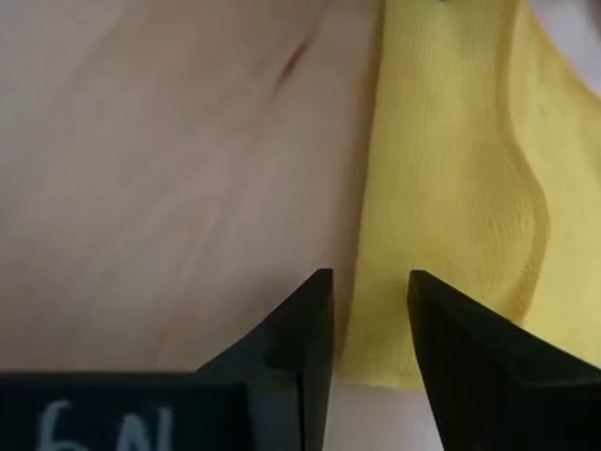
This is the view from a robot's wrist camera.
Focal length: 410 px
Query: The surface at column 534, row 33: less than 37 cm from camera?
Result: Yes.
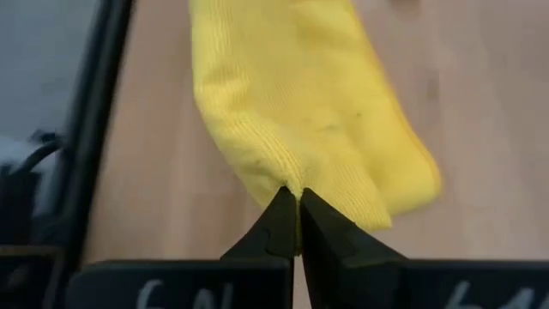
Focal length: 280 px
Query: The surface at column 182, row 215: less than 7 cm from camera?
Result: No.
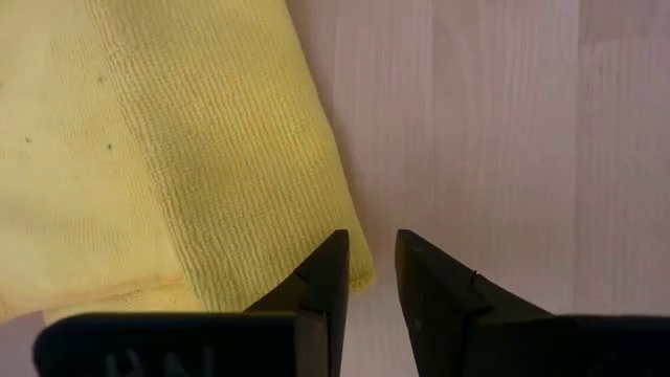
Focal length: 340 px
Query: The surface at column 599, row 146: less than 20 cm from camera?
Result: Yes.
